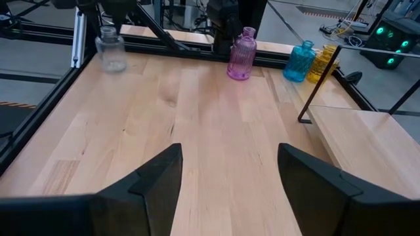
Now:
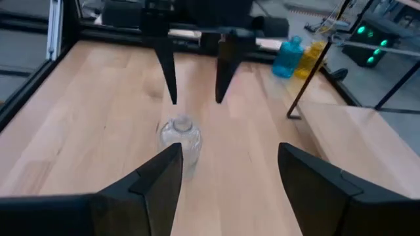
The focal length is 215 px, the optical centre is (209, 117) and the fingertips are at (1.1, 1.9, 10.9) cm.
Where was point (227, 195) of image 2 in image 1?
[237, 195]
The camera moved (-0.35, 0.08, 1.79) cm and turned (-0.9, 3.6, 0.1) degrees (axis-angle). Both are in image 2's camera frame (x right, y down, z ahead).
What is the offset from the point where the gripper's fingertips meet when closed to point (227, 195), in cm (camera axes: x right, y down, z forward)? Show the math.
In image 1: (237, 195)
Lens distortion: small
With the camera's turn undone = (237, 195) rotated by (0.9, -3.6, -0.1) degrees = (223, 191)
Parallax in x = 223 - 227 = -4 px, too small to triangulate
Depth by eye ~ 31.6 cm
Right of the camera = (x - centre x) * depth / focal length = (227 - 209) * 31.6 / 215 = 2.6 cm
Down from the camera = (y - centre y) * depth / focal length = (195 - 117) * 31.6 / 215 = 11.5 cm
Offset = (right, down, depth) - fingertips = (2.6, 11.5, 31.6) - (1.1, 1.9, 10.9) = (1.5, 9.6, 20.7) cm
Between the fingers? no
